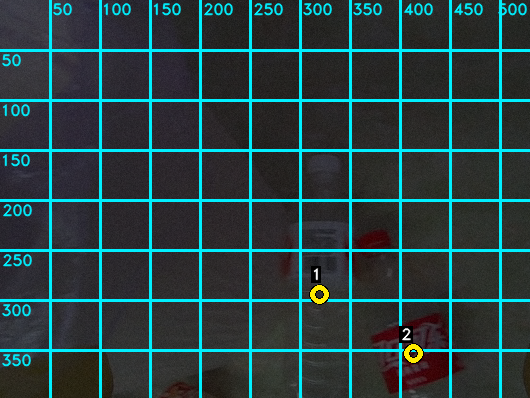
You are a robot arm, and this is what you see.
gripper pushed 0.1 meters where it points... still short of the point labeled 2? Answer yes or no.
Yes
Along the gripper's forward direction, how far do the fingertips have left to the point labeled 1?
~0.228 meters
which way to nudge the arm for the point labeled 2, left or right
Right
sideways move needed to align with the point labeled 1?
0.007 meters right
